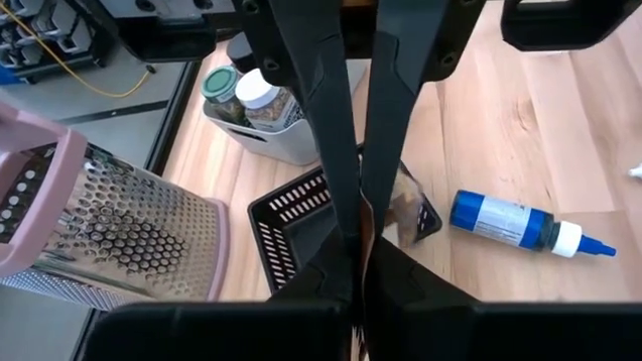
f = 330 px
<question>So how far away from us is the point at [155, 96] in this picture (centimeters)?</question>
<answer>Its depth is about 209.7 cm.</answer>
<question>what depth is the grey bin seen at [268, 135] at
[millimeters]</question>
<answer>The depth is 341 mm.</answer>
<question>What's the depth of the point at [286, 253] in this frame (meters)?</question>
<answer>Roughly 0.339 m from the viewpoint.</answer>
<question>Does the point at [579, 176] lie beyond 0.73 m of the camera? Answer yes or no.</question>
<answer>no</answer>
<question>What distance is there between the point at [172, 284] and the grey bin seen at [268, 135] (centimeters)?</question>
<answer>Straight line: 17.6 cm.</answer>
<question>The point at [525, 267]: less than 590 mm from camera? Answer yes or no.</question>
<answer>yes</answer>
